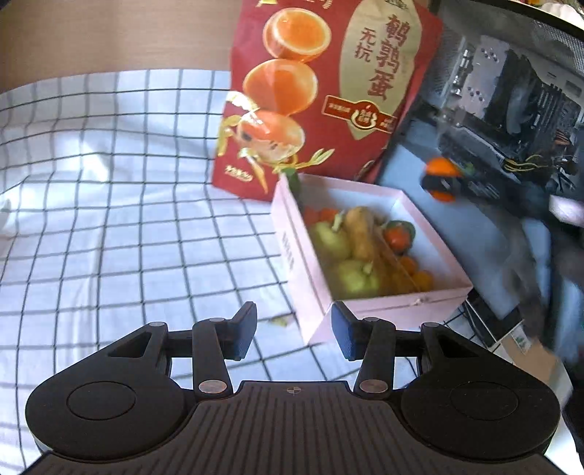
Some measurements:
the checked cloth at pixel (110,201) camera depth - 29.6 cm
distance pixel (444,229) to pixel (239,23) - 38.2 cm
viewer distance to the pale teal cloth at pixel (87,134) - not visible
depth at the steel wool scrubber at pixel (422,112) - can't see any steel wool scrubber
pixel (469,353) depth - 6.7 cm
